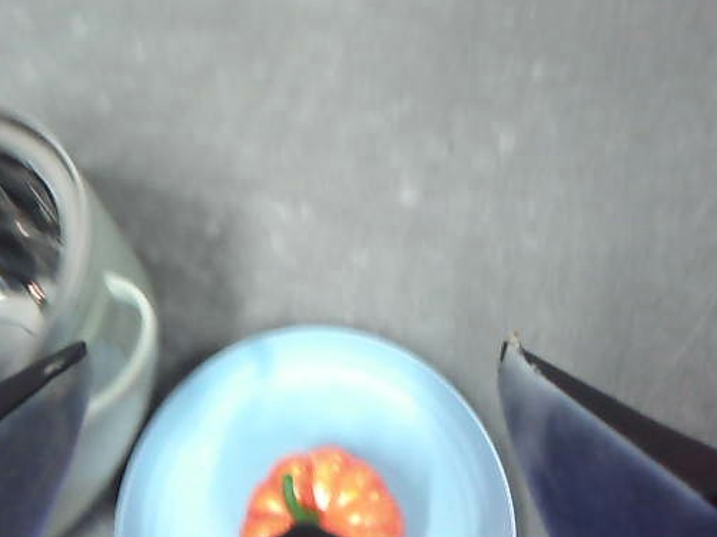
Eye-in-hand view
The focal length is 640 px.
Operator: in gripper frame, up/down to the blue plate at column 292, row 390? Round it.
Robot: Down 15cm
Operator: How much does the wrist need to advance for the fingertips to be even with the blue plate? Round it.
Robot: 21cm
